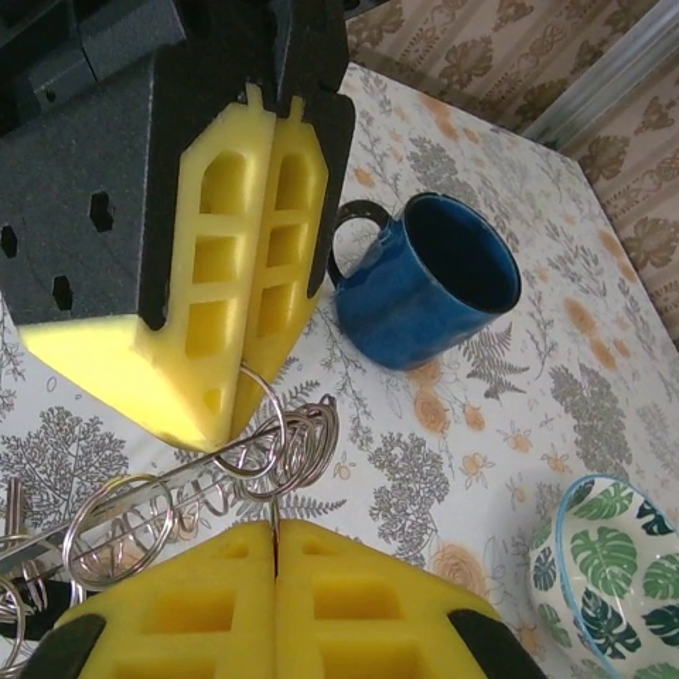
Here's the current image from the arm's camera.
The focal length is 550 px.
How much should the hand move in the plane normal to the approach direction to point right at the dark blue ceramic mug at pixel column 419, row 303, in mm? right by 87; down by 42
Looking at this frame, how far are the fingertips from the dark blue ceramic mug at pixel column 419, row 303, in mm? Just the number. 242
